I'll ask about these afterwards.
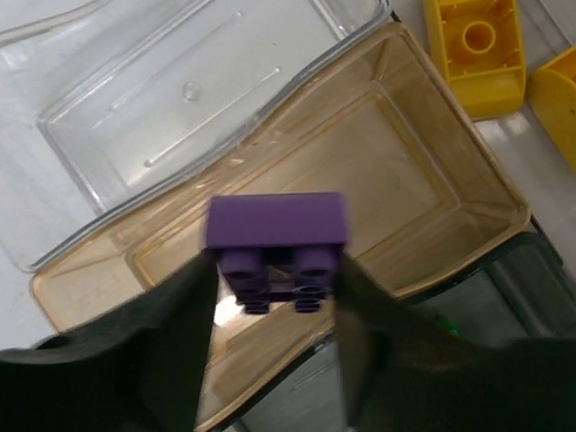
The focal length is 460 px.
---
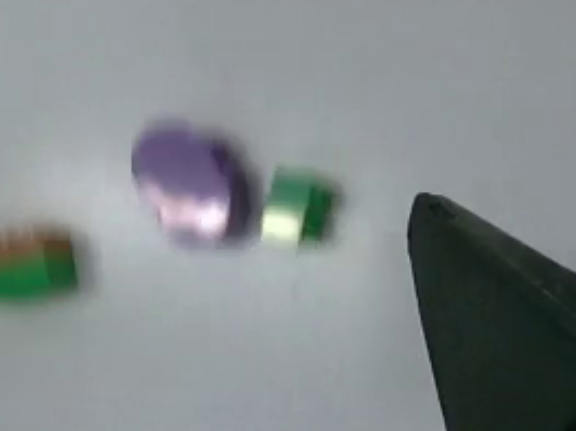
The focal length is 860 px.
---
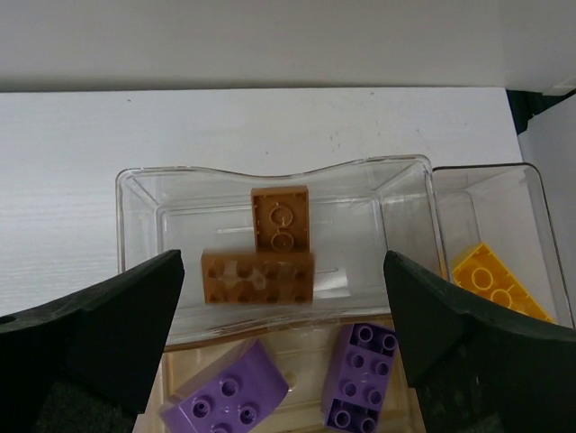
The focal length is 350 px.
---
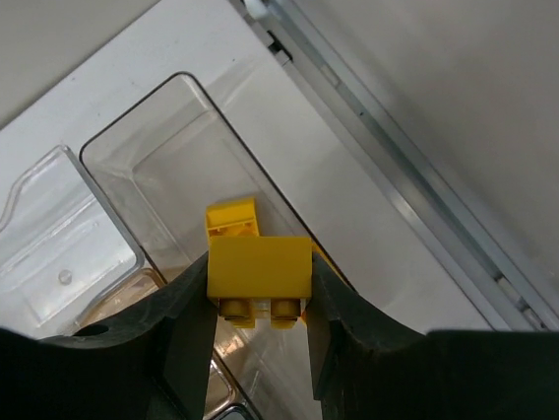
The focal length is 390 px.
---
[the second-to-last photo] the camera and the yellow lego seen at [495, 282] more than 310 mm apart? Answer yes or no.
no
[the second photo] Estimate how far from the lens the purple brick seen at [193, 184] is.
approx. 404 mm
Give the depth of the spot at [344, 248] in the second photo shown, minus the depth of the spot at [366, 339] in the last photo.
350 mm
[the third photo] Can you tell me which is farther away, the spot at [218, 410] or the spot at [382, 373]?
the spot at [382, 373]
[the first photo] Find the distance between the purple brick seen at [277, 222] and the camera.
approx. 125 mm
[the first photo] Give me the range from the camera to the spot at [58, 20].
approx. 225 mm
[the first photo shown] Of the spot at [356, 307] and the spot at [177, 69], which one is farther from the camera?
the spot at [177, 69]
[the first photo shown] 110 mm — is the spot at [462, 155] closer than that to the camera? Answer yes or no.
no
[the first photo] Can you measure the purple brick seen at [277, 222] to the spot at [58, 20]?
approx. 179 mm
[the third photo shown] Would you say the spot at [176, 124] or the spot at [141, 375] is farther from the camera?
the spot at [176, 124]
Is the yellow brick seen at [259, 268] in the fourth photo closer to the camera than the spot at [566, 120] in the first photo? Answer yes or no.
yes
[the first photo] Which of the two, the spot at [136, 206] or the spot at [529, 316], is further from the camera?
the spot at [529, 316]
